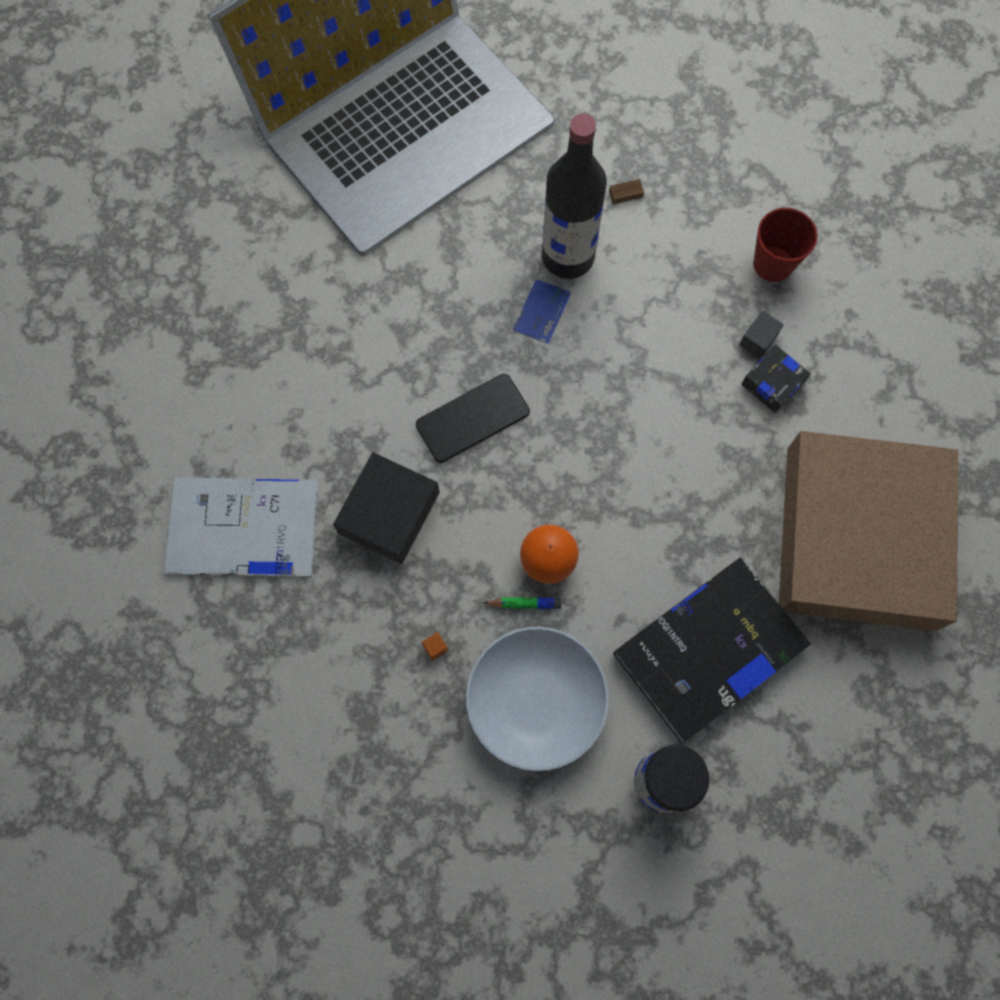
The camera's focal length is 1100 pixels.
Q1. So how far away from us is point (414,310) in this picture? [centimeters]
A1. Approximately 153 cm

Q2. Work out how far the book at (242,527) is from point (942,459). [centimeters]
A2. Approximately 90 cm

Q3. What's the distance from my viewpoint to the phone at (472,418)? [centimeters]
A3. Approximately 147 cm

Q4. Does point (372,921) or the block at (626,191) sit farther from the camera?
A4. The block at (626,191)

